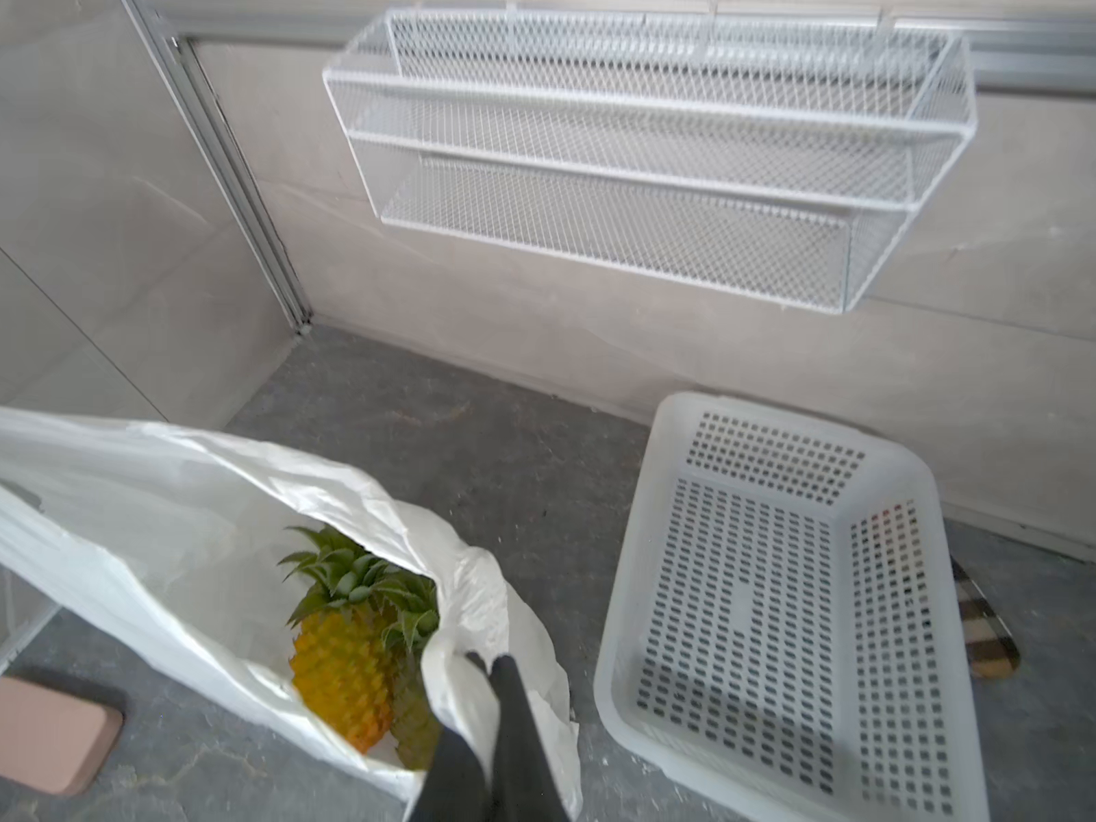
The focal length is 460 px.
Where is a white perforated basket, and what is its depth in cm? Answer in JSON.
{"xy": [783, 675], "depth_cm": 45.4}
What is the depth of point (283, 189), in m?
0.67
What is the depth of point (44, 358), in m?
0.55
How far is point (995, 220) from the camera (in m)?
0.36
